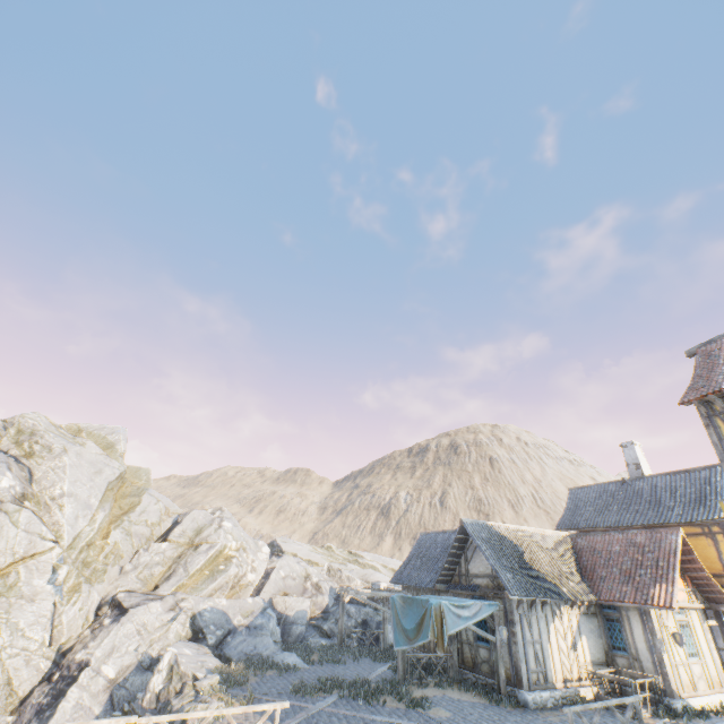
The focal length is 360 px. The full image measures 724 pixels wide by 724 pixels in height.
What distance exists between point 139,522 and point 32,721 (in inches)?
432

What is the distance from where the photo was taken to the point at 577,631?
1571 centimetres

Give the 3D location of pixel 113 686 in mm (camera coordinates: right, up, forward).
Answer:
(-10466, -13661, 15258)

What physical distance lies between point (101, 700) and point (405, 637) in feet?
41.5

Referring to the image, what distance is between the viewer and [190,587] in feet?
67.8

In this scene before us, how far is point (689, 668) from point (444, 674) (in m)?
9.78

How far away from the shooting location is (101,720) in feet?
21.9

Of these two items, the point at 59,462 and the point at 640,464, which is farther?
the point at 640,464

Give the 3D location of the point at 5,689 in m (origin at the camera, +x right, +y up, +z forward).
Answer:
(-14.50, -13.31, 14.71)

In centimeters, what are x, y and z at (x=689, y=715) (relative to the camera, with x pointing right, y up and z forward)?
(1149, -1241, 1270)

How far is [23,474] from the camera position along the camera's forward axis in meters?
20.2

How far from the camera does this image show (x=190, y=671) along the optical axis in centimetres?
1353

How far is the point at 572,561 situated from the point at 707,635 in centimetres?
543

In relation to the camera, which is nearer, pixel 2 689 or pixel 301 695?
pixel 301 695

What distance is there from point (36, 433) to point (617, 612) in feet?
107

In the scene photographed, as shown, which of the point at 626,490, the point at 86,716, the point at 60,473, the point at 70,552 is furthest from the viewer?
the point at 626,490

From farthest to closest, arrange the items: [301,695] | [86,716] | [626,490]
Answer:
[626,490], [86,716], [301,695]

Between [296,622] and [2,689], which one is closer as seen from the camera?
[2,689]

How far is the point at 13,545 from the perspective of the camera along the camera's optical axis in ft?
56.5

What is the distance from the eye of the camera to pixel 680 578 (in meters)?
16.4

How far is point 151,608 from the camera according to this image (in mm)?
18375

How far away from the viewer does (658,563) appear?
1573cm

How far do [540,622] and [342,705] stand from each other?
8.56m
